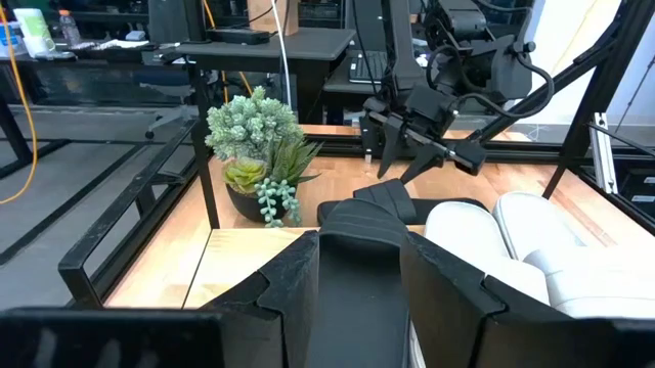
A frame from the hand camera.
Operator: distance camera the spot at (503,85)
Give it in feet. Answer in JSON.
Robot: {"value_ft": 1.4}
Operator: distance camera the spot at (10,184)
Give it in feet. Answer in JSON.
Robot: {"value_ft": 7.2}
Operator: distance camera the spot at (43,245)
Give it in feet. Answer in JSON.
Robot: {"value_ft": 5.5}
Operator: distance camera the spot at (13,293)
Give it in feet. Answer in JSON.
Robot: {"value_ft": 4.7}
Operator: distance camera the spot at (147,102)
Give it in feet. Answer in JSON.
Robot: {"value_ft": 10.8}
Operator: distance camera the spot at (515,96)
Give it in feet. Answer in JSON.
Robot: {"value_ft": 1.4}
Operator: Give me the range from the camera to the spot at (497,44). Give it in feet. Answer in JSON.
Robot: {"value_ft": 1.4}
